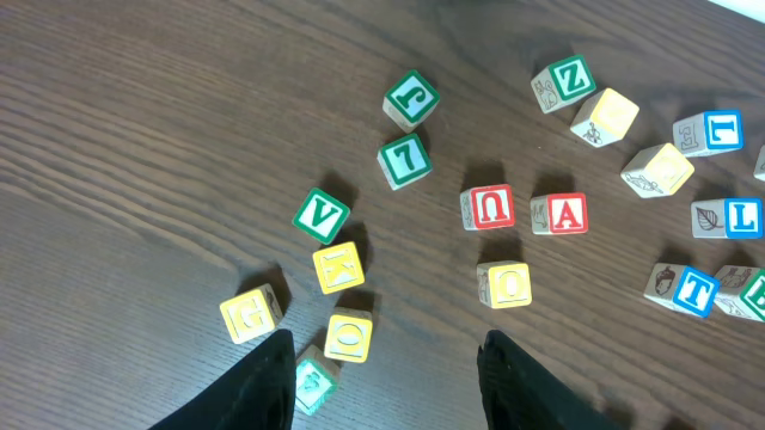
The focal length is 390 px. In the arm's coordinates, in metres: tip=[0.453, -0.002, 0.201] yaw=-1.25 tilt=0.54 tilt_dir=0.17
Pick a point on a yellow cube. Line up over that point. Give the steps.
Yellow cube: pixel (336, 260)
Where the gripper would land: (360, 283)
Offset right in the image ≈ -0.017 m
Offset up in the image ≈ 0.015 m
Image right, in the arm's axes = (cos(yaw), sin(yaw)) = (cos(-1.25), sin(-1.25)) = (0.315, -0.949)
Image up, in the arm's axes = (-sin(yaw), cos(yaw)) = (0.949, 0.315)
Move = offset right × image right + offset up × image up = -0.017 × (0.315, -0.949) + 0.015 × (0.949, 0.315) = (0.009, 0.021) m
Goal = tip + move = (0.453, -0.002) + (0.009, 0.021) = (0.462, 0.019) m
Length of the move = √(0.009² + 0.021²) = 0.023 m
Already lined up (within 0.02 m)? 0.023 ≥ 0.02, so no
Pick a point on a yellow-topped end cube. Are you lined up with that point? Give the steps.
Yellow-topped end cube: pixel (349, 332)
Where the gripper would land: (360, 283)
Offset right in the image ≈ -0.007 m
Offset up in the image ≈ -0.034 m
Image right, in the arm's axes = (cos(yaw), sin(yaw)) = (cos(-1.25), sin(-1.25)) = (0.315, -0.949)
Image up, in the arm's axes = (-sin(yaw), cos(yaw)) = (0.949, 0.315)
Move = offset right × image right + offset up × image up = -0.007 × (0.315, -0.949) + (-0.034) × (0.949, 0.315) = (-0.034, -0.004) m
Goal = tip + move = (0.453, -0.002) + (-0.034, -0.004) = (0.419, -0.006) m
Length of the move = √((-0.034)² + (-0.004)²) = 0.034 m
Lined up (within 0.02 m)? 0.034 ≥ 0.02, so no
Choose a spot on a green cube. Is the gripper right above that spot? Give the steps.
Green cube: pixel (323, 214)
Where the gripper would land: (360, 283)
Offset right in the image ≈ -0.026 m
Offset up in the image ≈ 0.048 m
Image right, in the arm's axes = (cos(yaw), sin(yaw)) = (cos(-1.25), sin(-1.25)) = (0.315, -0.949)
Image up, in the arm's axes = (-sin(yaw), cos(yaw)) = (0.949, 0.315)
Move = offset right × image right + offset up × image up = -0.026 × (0.315, -0.949) + 0.048 × (0.949, 0.315) = (0.037, 0.040) m
Goal = tip + move = (0.453, -0.002) + (0.037, 0.040) = (0.490, 0.038) m
Length of the move = √(0.037² + 0.040²) = 0.054 m
Lined up (within 0.02 m)? 0.054 ≥ 0.02, so no
